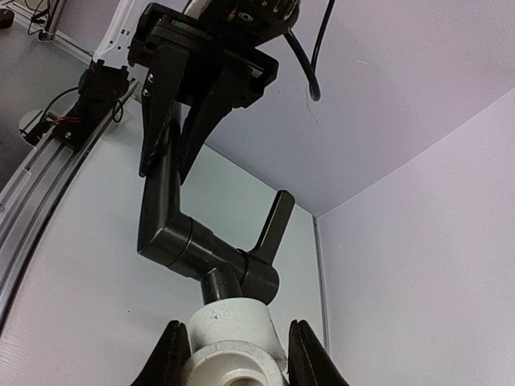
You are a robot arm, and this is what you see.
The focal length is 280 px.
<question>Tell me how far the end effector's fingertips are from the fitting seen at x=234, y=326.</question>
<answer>0.011 meters</answer>
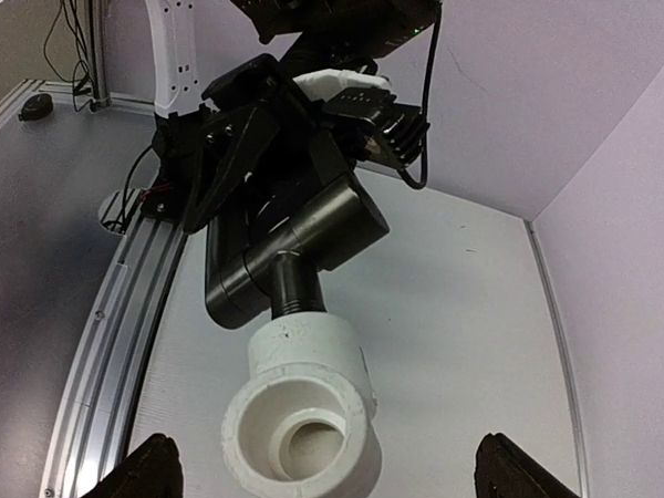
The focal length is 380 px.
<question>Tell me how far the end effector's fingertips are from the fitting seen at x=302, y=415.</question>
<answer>0.018 meters</answer>
